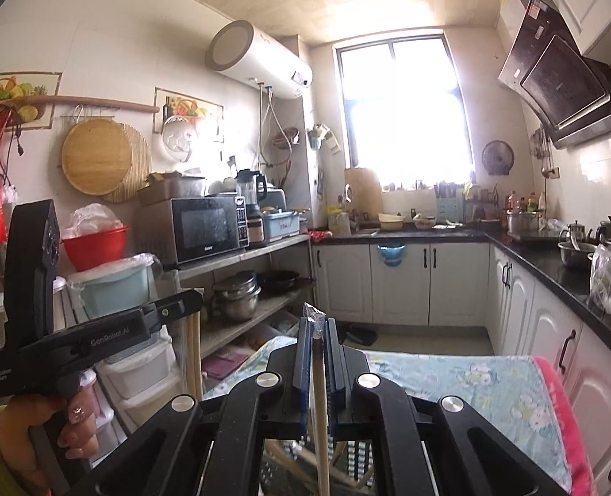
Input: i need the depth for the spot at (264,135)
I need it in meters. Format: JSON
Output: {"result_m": 2.043}
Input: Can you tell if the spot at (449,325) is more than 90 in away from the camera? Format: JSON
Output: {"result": false}
